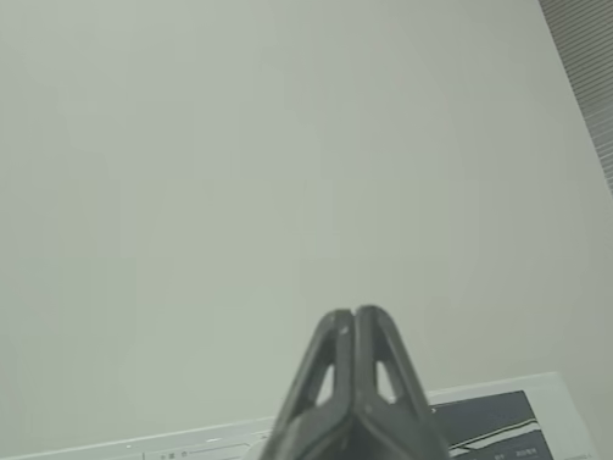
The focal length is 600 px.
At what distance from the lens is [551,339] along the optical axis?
1146 mm

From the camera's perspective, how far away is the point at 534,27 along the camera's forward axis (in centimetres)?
156.7

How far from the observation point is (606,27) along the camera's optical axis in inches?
83.35

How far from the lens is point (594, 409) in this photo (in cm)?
110.0

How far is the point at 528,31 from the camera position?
5.142ft

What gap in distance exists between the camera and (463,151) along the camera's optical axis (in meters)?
1.296

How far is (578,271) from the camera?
125.1cm

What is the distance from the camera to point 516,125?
55.07 inches

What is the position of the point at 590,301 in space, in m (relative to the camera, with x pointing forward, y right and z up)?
(1.224, 0.606, -0.152)

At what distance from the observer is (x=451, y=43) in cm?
147.4
